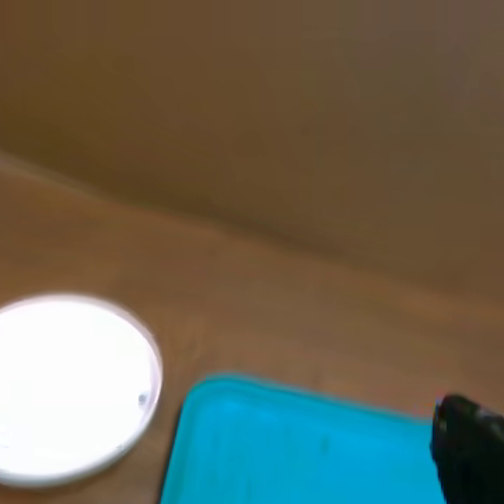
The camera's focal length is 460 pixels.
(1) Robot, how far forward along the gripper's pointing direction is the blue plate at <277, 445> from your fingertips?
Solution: 8.8 in
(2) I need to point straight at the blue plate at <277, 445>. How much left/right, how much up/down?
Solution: right by 2.3 in, down by 10.4 in
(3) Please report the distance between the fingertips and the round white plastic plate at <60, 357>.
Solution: 15.1 in
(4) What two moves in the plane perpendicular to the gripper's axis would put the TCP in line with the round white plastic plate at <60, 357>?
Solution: left by 5.9 in, down by 8.4 in
